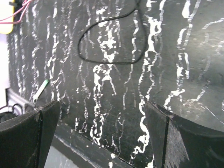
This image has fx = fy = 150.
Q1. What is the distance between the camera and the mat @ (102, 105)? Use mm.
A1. 390

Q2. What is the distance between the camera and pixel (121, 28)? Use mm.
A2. 328

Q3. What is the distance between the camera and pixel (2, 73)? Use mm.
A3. 735

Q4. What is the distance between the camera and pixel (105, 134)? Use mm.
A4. 398

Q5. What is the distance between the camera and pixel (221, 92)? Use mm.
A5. 237

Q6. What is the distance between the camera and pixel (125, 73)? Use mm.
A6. 336

